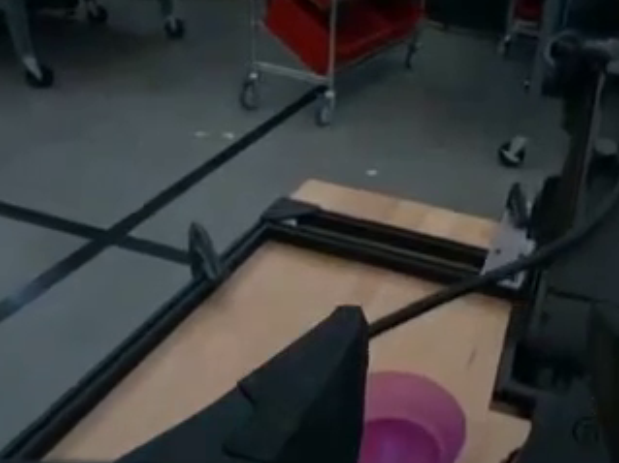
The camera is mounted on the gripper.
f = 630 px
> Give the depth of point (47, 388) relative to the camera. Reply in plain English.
The distance from the camera to point (47, 388) is 168.2 centimetres.
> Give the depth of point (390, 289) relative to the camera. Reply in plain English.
The distance from the camera to point (390, 289) is 75.7 centimetres.
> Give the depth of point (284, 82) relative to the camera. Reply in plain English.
The distance from the camera to point (284, 82) is 360.2 centimetres.
